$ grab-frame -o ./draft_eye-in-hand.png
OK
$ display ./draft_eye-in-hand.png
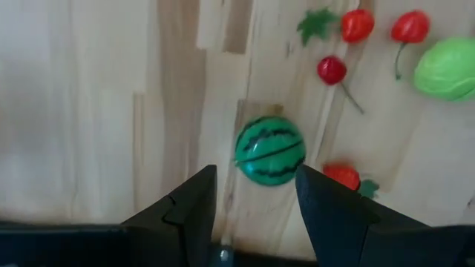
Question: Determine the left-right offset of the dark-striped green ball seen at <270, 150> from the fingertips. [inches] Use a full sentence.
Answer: The arm's lateral step to align the jaws with the dark-striped green ball seen at <270, 150> is 0.6 inches to the right.

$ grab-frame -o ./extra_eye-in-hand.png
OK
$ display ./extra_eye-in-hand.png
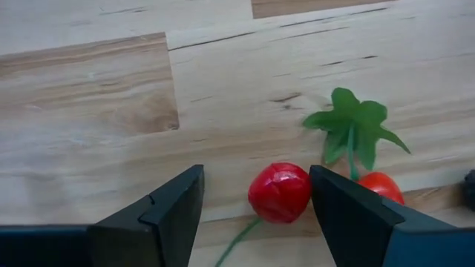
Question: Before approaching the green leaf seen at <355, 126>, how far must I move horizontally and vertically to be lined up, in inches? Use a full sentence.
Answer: Before approaching the green leaf seen at <355, 126>, the arm must first move 1.7 inches to the right and 0.9 inches up.

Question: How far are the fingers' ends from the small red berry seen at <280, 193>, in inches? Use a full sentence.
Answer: The small red berry seen at <280, 193> is located 0.7 inches from the end effector's fingertips.

